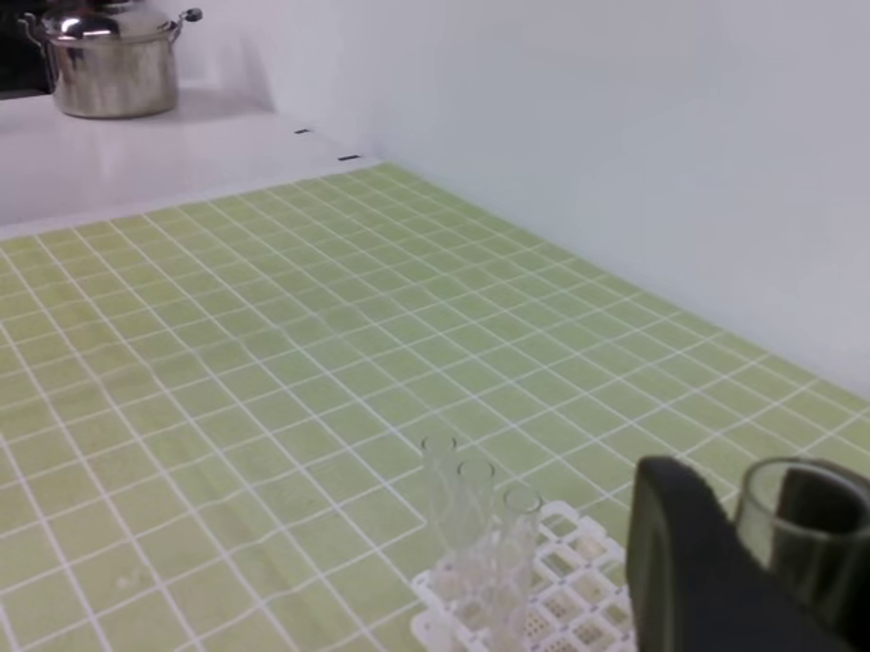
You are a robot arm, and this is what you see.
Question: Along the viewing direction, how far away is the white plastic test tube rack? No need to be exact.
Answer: 0.40 m.

